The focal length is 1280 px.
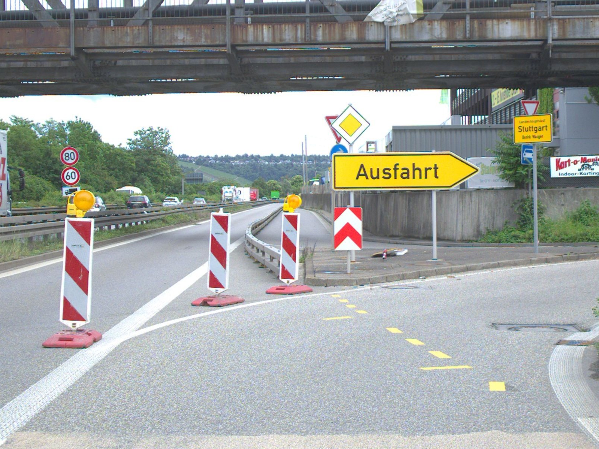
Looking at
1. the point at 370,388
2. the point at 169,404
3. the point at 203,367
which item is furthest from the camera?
the point at 203,367

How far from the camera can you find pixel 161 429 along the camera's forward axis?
850 cm

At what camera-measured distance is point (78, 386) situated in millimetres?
10308

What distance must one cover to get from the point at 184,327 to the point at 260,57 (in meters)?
28.5

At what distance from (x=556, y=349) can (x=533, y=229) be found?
27.1m

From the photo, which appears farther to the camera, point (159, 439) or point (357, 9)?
point (357, 9)

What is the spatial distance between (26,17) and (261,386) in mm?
38351

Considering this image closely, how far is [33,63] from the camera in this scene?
4581cm

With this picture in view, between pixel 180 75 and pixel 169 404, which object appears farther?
pixel 180 75

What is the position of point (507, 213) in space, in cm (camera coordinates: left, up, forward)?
(-656, 35, 4040)

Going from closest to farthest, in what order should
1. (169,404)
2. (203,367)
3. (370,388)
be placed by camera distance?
(169,404), (370,388), (203,367)

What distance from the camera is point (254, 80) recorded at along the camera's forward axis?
43375mm

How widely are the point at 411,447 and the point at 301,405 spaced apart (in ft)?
5.63

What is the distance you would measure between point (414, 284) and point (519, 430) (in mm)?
13913

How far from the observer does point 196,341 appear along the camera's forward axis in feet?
44.7

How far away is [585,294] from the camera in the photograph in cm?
1978

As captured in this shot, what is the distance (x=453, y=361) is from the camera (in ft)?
39.7

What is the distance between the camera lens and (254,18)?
40.4m

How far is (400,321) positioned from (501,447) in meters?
7.86

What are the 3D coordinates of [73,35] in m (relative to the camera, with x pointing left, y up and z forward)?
(7.21, 5.98, 40.94)

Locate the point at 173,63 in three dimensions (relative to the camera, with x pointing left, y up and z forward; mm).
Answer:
(4446, 5668, 45384)

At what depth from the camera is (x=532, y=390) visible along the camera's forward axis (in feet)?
33.9
